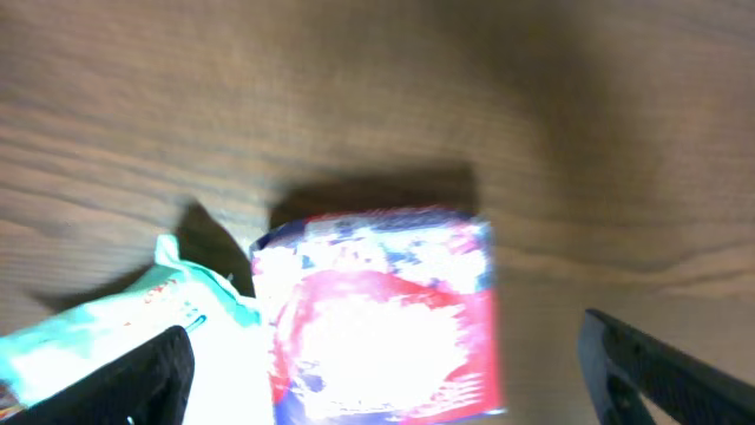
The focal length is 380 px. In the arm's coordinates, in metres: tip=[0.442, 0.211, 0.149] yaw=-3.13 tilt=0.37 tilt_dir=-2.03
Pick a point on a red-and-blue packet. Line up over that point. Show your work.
Red-and-blue packet: pixel (373, 279)
Going straight down, the gripper lands at: (342, 264)
Error right in the picture ≈ 0.015 m
Error up in the picture ≈ -0.008 m
Picture right, in the arm's axes = (cos(yaw), sin(yaw)) = (cos(-3.13), sin(-3.13)) = (-1.000, -0.012)
Picture up, in the arm's axes = (-sin(yaw), cos(yaw)) = (0.012, -1.000)
Move = error right · picture right + error up · picture up = 0.015 · (-1.000, -0.012) + (-0.008) · (0.012, -1.000) = (-0.015, 0.008) m
Target = tip + move = (0.442, 0.211) + (-0.015, 0.008) = (0.427, 0.219) m
Length of the move = √((-0.015)² + 0.008²) = 0.017 m
Lined up to begin with (within 0.02 m)? 0.017 < 0.02, so yes
